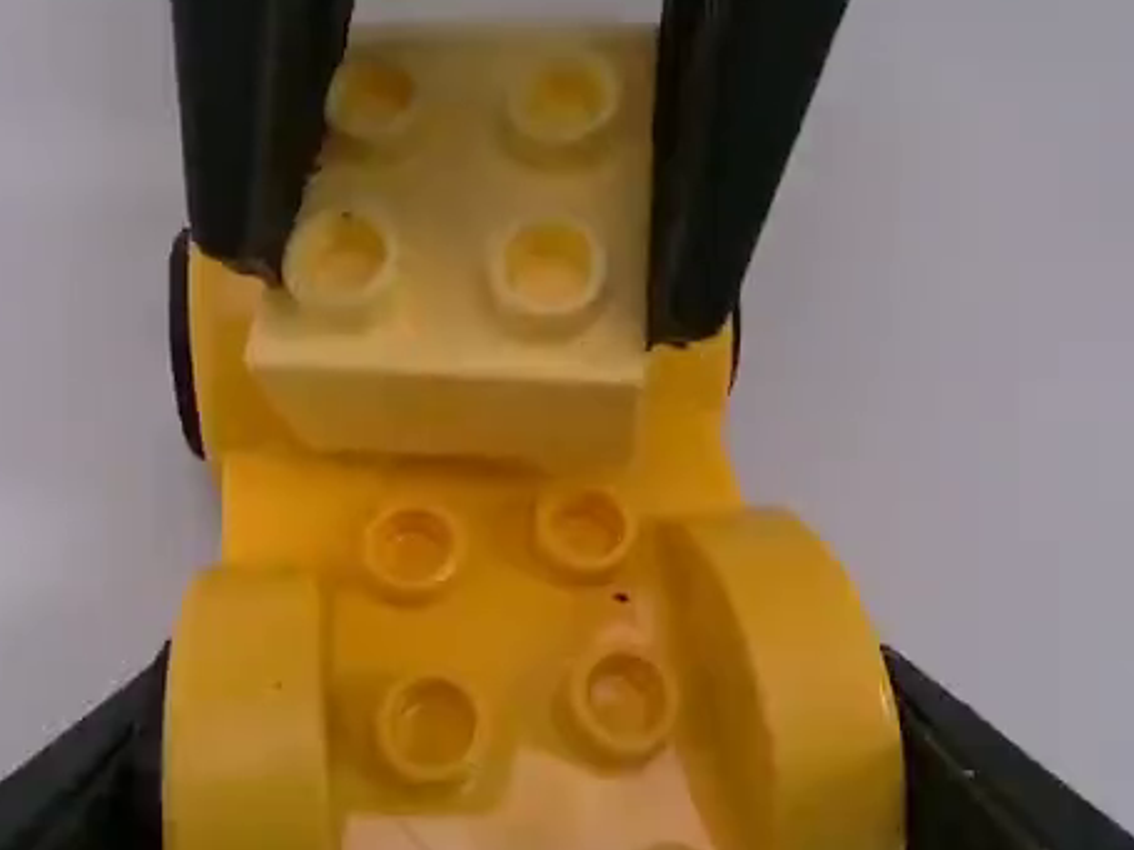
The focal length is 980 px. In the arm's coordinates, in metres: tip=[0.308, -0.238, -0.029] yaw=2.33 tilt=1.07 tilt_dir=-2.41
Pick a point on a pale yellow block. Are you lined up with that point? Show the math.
Pale yellow block: pixel (447, 168)
Spot straight below the gripper: (527, 704)
Offset right in the image ~ -0.008 m
Offset up in the image ~ 0.034 m
Image right, in the arm's axes = (cos(yaw), sin(yaw)) = (cos(2.33), sin(2.33)) = (-0.688, 0.725)
Image up, in the arm's axes = (-sin(yaw), cos(yaw)) = (-0.725, -0.688)
Move = offset right * image right + offset up * image up = -0.008 * (-0.688, 0.725) + 0.034 * (-0.725, -0.688) = (-0.019, -0.029) m
Goal = tip + move = (0.308, -0.238) + (-0.019, -0.029) = (0.289, -0.267) m
Distance to move = sqrt((-0.019)**2 + (-0.029)**2) = 0.035 m
Lined up (within 0.02 m)? 0.035 >= 0.02, so no
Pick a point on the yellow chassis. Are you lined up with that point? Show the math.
Yellow chassis: pixel (402, 619)
Spot straight below the gripper: (527, 704)
Offset right in the image ~ -0.011 m
Offset up in the image ~ 0.003 m
Image right, in the arm's axes = (cos(yaw), sin(yaw)) = (cos(2.33), sin(2.33)) = (-0.688, 0.725)
Image up, in the arm's axes = (-sin(yaw), cos(yaw)) = (-0.725, -0.688)
Move = offset right * image right + offset up * image up = -0.011 * (-0.688, 0.725) + 0.003 * (-0.725, -0.688) = (0.005, -0.010) m
Goal = tip + move = (0.308, -0.238) + (0.005, -0.010) = (0.313, -0.248) m
Distance to move = sqrt(0.005**2 + (-0.010)**2) = 0.011 m
Lined up (within 0.02 m)? 0.011 < 0.02, so yes
